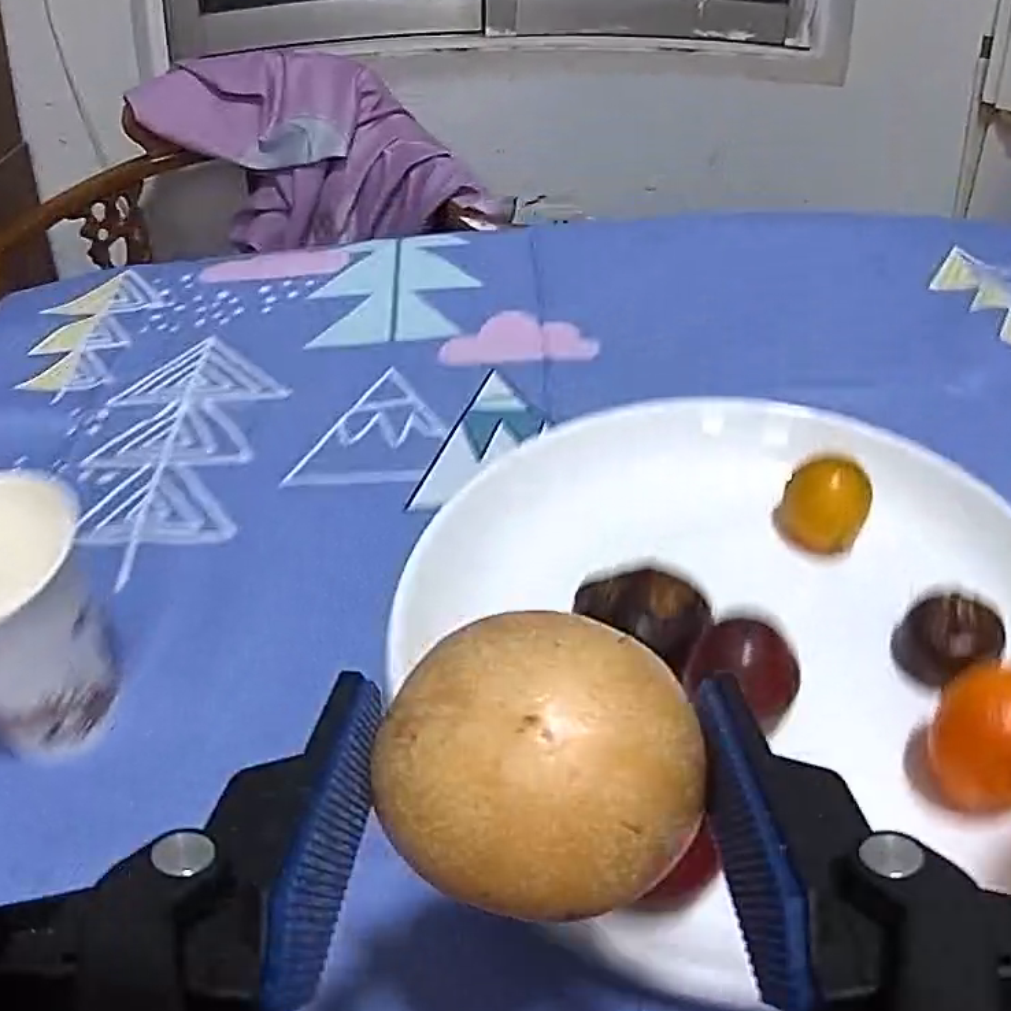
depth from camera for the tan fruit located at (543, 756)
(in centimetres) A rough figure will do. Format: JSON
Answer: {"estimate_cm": 10}
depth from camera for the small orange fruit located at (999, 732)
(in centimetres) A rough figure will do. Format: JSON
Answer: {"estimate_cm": 22}
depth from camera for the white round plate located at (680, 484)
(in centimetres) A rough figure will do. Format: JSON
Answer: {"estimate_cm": 35}
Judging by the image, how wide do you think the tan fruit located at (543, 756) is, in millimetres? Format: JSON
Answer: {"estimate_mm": 43}
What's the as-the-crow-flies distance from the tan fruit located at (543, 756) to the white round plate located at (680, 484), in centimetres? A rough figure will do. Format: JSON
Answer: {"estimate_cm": 26}
